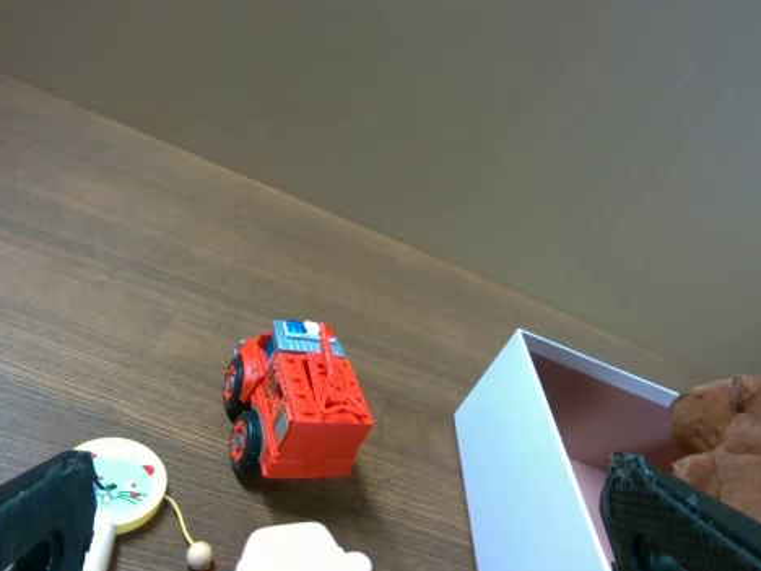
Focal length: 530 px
1. Would moving the gripper 0.22 metres in its pointing direction leave it still before the brown plush?
Nope
2. To point directly at the white toy at pixel (291, 552), which way does the arm need to shift in the wrist camera view, upward or downward?
Down
3. how much do we shift the wrist sideways to center the fingers on the red toy at pixel (295, 401)
I need it in meters. Roughly is fine.
Left 0.03 metres
4. Determine if the end effector, advanced 0.06 metres along its pointing direction, would still be short of the white toy at pixel (291, 552).
Yep
5. By how much should the gripper move forward to bring its tips level with the red toy at pixel (295, 401) (meters)? Roughly is fine.
Around 0.14 metres
6. Is the brown plush positioned to the left or right of the gripper in this frame?
Right
